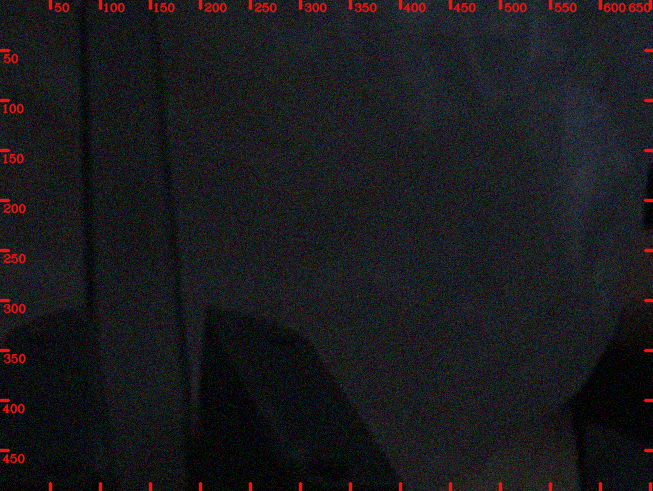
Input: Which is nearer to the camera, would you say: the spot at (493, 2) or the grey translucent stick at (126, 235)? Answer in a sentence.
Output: In the comparison between the spot at (493, 2) and the grey translucent stick at (126, 235), the closer to the camera is the grey translucent stick at (126, 235).
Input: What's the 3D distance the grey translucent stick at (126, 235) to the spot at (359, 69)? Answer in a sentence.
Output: The direct distance between the grey translucent stick at (126, 235) and the spot at (359, 69) works out to 72mm.
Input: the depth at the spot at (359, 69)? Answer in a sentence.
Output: From the viewpoint of this photo, the spot at (359, 69) is 172mm away.
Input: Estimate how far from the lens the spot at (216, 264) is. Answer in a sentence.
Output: The z-distance from the camera to the spot at (216, 264) is 186mm.
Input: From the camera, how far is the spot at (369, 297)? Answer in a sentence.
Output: The spot at (369, 297) has a depth from the camera of 183mm.
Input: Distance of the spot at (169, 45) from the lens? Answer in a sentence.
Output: From the viewpoint of this photo, the spot at (169, 45) is 174mm away.
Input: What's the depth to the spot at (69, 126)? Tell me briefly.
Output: The depth of the spot at (69, 126) is 193mm.
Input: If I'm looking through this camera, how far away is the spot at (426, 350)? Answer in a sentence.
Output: The range from the camera to the spot at (426, 350) is 185mm.
